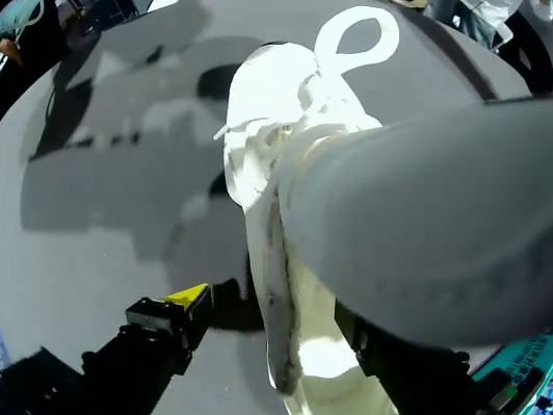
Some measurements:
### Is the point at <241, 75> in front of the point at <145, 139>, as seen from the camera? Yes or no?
yes

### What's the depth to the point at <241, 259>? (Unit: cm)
16.5 centimeters

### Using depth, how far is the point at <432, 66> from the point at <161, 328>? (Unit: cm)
37.6 centimeters

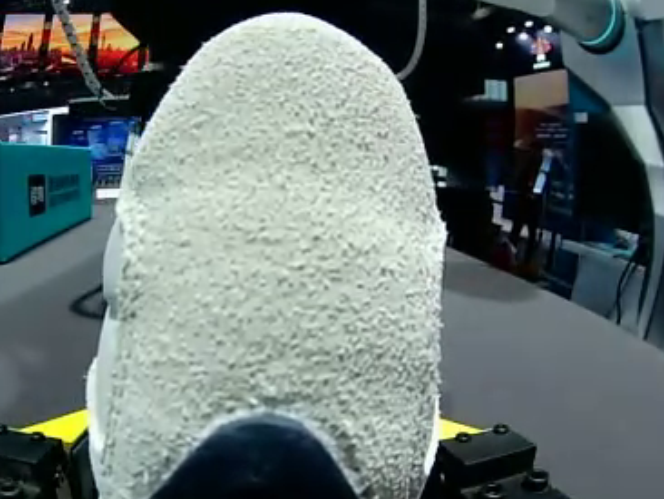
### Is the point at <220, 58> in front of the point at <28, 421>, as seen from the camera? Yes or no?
yes

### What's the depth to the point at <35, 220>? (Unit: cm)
39.4 centimeters

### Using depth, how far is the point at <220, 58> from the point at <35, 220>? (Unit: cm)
49.0 centimeters

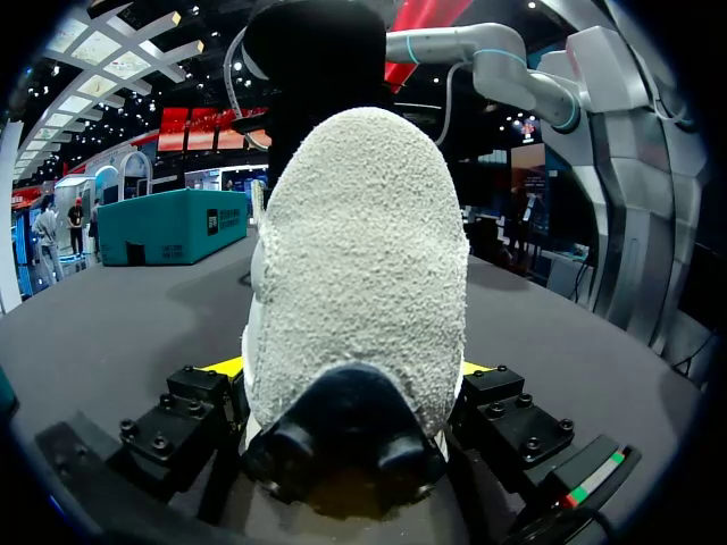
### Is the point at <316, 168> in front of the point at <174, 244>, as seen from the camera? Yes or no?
yes

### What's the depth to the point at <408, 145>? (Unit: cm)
6.4 centimeters

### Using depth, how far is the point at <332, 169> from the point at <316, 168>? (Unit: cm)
0.5 centimeters

